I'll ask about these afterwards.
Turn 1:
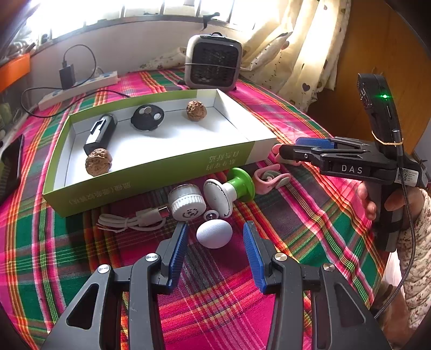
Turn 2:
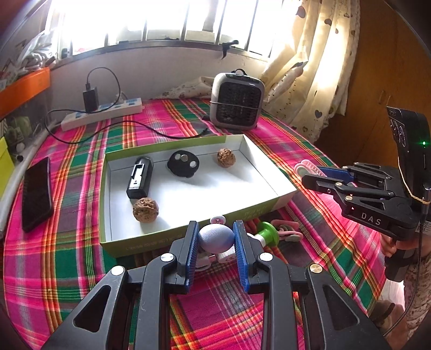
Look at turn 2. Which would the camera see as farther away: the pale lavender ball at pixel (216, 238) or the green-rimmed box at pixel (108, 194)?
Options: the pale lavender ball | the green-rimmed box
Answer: the green-rimmed box
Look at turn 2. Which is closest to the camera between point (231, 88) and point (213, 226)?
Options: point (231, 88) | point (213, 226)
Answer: point (213, 226)
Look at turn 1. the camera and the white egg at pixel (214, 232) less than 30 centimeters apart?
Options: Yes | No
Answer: Yes
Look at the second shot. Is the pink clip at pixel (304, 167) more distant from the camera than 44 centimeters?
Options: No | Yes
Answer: No
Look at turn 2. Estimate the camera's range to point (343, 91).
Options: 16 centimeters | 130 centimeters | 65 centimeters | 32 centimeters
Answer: 65 centimeters
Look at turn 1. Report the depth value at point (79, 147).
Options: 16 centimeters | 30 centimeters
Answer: 16 centimeters
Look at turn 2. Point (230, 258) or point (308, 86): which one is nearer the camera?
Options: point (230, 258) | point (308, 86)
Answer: point (230, 258)
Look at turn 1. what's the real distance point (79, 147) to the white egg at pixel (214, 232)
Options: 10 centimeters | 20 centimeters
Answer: 20 centimeters
